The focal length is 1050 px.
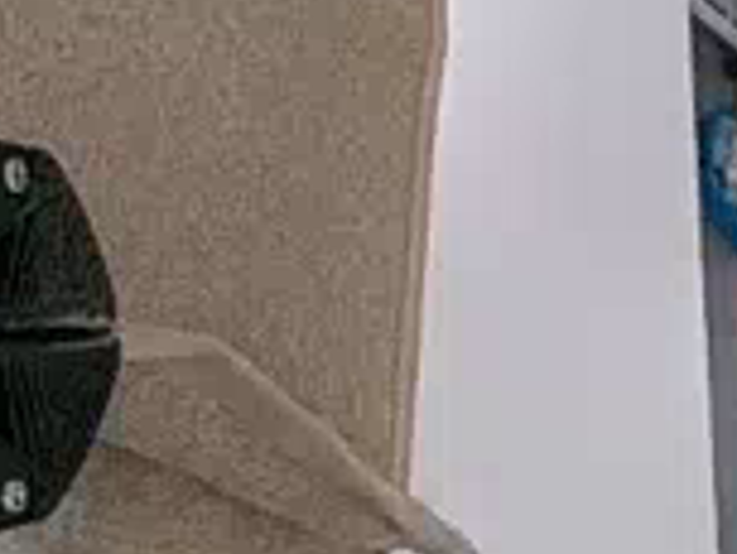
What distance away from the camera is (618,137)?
0.444 m

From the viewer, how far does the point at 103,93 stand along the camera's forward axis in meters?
0.279

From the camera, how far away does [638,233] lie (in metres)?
0.437

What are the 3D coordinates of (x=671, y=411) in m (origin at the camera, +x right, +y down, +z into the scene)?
(0.126, 0.056, 0.423)

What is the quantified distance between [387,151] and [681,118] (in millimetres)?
200

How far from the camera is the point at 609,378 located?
15.75 inches

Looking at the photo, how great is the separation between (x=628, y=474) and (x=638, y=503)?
0.012 metres

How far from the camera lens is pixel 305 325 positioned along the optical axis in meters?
0.303

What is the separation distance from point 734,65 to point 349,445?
2.289 meters

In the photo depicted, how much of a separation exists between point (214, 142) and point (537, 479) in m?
0.160

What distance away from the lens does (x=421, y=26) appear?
0.371 metres

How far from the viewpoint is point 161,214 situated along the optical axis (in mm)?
281

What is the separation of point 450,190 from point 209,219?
10.5 cm

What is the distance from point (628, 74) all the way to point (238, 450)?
27.9 cm

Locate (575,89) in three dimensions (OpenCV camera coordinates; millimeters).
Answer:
(87, -77, 431)

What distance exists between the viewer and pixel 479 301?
362 mm

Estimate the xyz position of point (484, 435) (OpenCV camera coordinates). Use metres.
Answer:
(0.039, 0.054, 0.347)

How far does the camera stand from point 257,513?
0.912 ft
